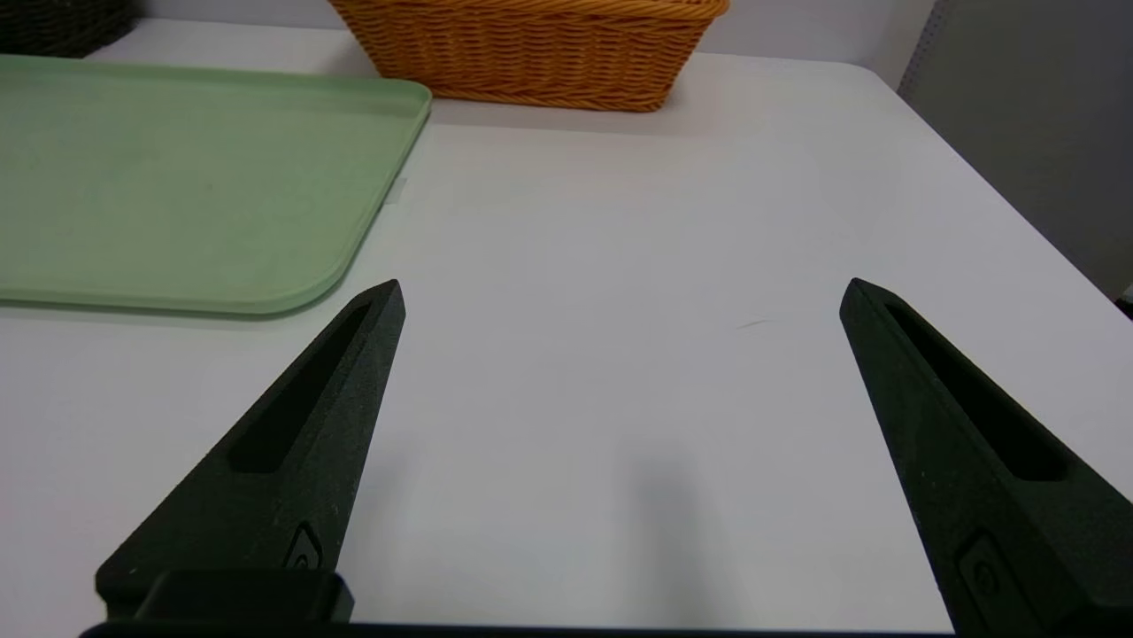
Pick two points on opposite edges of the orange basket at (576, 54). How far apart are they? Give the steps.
Physical size ≈ 24.0 cm
Opposite edges: (368, 55), (689, 55)
Size in pixels = 689 - 368 = 321 px
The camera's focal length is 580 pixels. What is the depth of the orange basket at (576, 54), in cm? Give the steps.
Distance from the camera = focal length · physical size / size in pixels = 580 · 24.0 / 321 = 43.4 cm
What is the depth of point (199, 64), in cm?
48.4
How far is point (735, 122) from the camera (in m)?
0.452
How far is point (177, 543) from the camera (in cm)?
6.2
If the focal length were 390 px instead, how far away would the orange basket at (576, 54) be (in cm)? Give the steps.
Distance from the camera = focal length · physical size / size in pixels = 390 · 24.0 / 321 = 29.2 cm
